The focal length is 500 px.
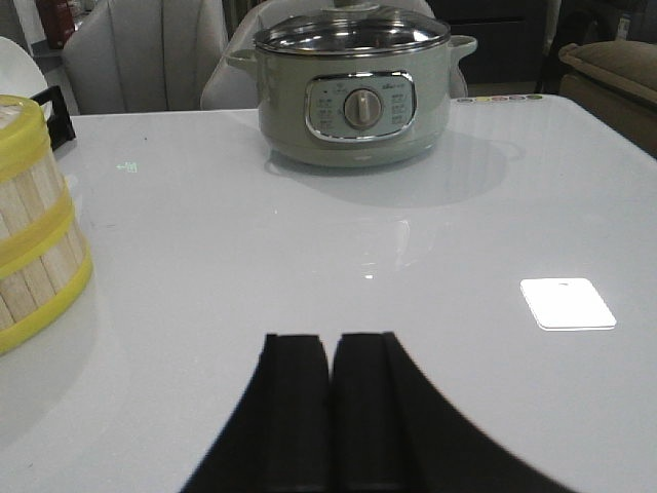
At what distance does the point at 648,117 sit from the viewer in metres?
1.216

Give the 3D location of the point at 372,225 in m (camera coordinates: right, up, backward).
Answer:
(0.046, 0.009, -0.494)

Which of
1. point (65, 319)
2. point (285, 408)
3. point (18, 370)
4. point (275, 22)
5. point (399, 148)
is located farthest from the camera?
point (275, 22)

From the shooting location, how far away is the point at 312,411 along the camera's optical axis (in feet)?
0.290

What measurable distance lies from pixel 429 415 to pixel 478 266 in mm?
359

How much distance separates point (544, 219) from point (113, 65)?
4.457 feet

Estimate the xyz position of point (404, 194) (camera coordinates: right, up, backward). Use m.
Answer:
(0.087, 0.044, -0.551)

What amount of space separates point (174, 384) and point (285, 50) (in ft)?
1.209

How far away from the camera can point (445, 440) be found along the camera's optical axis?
0.078 meters

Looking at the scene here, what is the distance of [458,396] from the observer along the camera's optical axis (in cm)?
31.0

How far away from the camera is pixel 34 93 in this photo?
0.705 metres

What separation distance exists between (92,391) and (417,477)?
310mm

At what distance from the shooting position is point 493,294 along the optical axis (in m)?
0.393

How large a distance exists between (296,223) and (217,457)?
43.3 cm

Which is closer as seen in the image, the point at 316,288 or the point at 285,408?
the point at 285,408

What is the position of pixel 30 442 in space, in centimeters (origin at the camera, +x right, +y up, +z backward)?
(-17.1, -12.0, -29.6)

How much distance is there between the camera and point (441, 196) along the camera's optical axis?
542 mm

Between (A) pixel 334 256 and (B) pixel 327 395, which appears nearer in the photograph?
(B) pixel 327 395

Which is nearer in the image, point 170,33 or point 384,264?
point 384,264

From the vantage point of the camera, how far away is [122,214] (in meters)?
0.542

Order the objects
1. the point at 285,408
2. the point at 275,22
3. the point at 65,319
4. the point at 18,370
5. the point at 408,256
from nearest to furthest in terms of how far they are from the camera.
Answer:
the point at 285,408 → the point at 18,370 → the point at 65,319 → the point at 408,256 → the point at 275,22

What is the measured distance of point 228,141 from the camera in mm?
724

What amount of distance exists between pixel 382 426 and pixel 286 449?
0.70 inches
